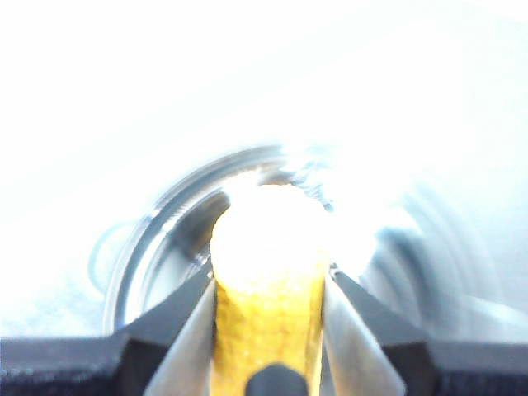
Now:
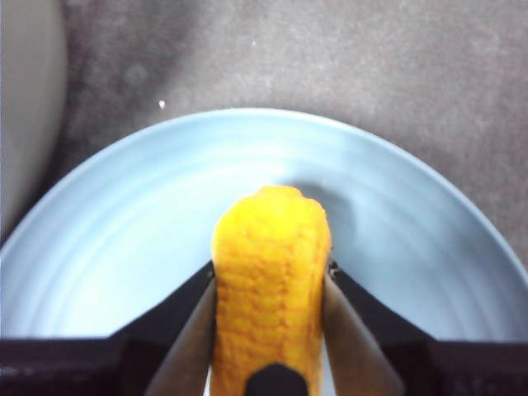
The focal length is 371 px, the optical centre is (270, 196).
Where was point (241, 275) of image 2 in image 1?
moved
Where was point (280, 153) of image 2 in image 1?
out of view
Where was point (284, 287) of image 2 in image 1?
moved
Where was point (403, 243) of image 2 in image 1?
out of view
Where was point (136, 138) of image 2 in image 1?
out of view
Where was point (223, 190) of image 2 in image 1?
out of view
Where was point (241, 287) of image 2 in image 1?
moved
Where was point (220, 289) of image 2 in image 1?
moved
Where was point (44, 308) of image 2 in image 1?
out of view
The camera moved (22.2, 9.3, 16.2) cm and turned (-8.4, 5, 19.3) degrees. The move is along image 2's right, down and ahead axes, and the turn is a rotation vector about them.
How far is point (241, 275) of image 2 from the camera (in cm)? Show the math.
Match in image 1: it moved, so can't triangulate
Depth ≈ 11.1 cm
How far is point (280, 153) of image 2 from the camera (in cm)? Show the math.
Match in image 1: out of view, so can't triangulate
Depth ≈ 14.7 cm
